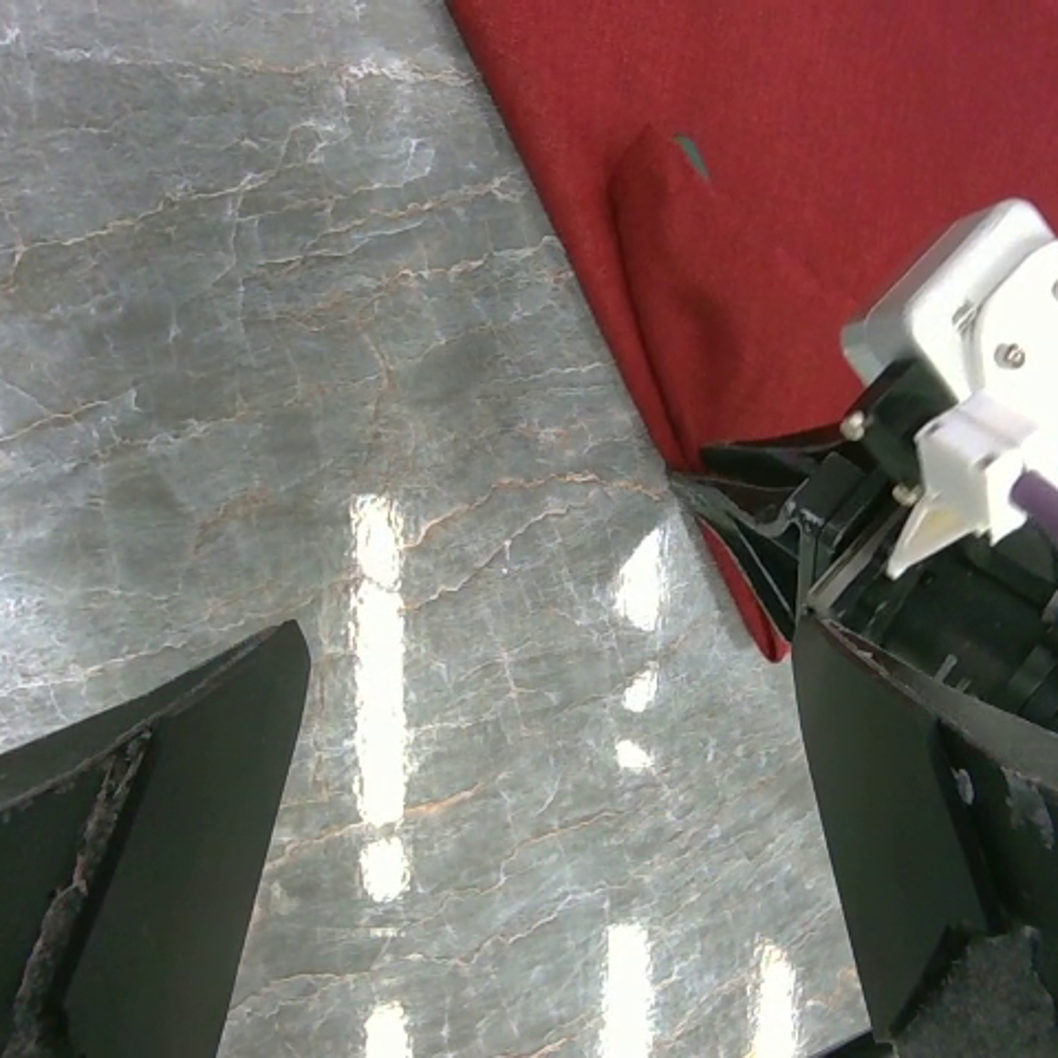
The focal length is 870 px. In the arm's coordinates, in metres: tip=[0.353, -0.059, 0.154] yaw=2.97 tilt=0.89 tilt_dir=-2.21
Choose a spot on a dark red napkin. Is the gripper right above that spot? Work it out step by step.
Dark red napkin: pixel (849, 126)
Going straight down, the gripper lands at: (328, 548)
Offset right in the picture ≈ 0.221 m
Offset up in the picture ≈ 0.164 m
Picture right, in the arm's axes = (cos(yaw), sin(yaw)) = (cos(2.97), sin(2.97)) = (-0.985, 0.171)
Picture up, in the arm's axes = (-sin(yaw), cos(yaw)) = (-0.171, -0.985)
Move = offset right × picture right + offset up × picture up = 0.221 × (-0.985, 0.171) + 0.164 × (-0.171, -0.985) = (-0.246, -0.124) m
New position = tip + move = (0.353, -0.059) + (-0.246, -0.124) = (0.107, -0.183) m
Distance to move = √((-0.246)² + (-0.124)²) = 0.275 m
Lined up (within 0.02 m)? 0.275 ≥ 0.02, so no
